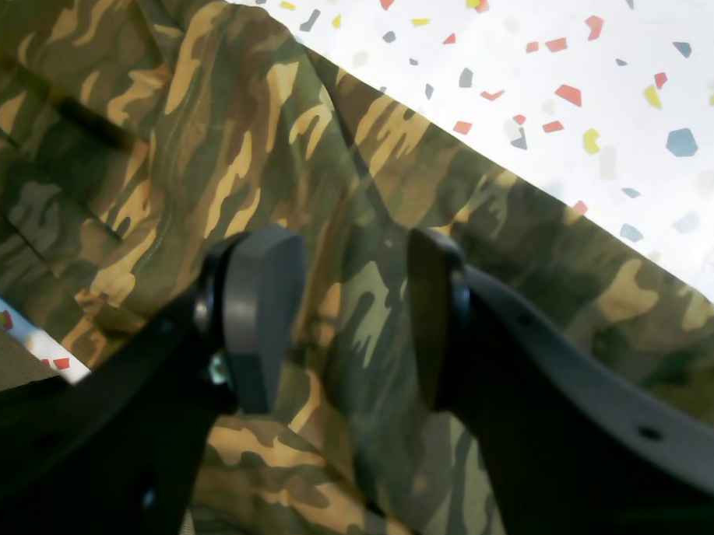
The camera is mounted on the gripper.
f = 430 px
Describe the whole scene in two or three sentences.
A piece of camouflage fabric in green, brown and tan lies across a white surface with colourful terrazzo-style specks. Two dark gripper fingers reach in from the bottom of the view, over the fabric. A small dark area is visible at the lower left, beyond the edge of the white surface.
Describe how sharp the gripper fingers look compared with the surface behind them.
Blurry, while the surface behind is sharper.
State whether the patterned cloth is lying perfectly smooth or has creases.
The cloth has creases and folds, especially on the left.
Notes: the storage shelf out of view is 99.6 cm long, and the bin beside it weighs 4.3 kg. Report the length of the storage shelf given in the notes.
The storage shelf is 99.6 cm long.
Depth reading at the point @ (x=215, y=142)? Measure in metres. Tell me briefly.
Its depth is about 0.231 m.
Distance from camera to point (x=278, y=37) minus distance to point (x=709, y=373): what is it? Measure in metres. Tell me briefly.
0.056 m behind.
